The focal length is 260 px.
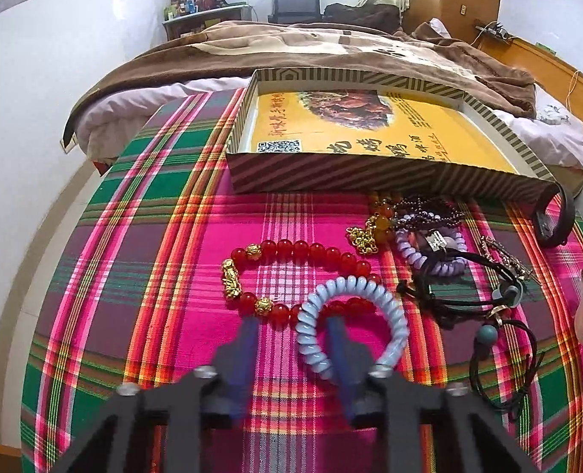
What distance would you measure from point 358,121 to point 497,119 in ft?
0.693

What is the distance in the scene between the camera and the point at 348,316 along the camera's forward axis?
0.128 meters

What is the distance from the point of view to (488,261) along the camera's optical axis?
13.0 centimetres

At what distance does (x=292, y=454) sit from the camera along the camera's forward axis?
0.085m

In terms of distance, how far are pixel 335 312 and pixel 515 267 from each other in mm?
147

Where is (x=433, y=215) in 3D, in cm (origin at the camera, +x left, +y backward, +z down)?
(-9.8, -16.2, -1.6)

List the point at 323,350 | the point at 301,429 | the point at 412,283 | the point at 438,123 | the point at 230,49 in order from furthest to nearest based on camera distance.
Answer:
the point at 230,49 → the point at 438,123 → the point at 412,283 → the point at 323,350 → the point at 301,429

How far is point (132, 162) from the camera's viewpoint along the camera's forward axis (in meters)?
0.231

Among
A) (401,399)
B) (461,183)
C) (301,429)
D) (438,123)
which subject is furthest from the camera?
(438,123)

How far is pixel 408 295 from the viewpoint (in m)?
0.135

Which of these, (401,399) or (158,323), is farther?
(158,323)

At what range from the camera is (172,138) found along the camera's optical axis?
25.5 cm

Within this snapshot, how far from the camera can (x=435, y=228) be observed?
0.156 m

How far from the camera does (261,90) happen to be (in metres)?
0.318

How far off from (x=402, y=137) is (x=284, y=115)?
12.7 cm

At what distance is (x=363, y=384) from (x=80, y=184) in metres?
1.549

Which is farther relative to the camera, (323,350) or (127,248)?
(127,248)

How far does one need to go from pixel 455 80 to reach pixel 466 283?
36.40 inches

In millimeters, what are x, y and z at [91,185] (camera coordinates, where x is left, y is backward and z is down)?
(1049, -1062, -287)

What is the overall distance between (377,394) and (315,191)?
14.7 centimetres

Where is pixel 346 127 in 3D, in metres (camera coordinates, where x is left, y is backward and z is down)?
(-0.055, -0.245, -0.112)

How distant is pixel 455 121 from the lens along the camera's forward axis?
0.931ft

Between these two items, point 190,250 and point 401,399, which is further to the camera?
point 190,250
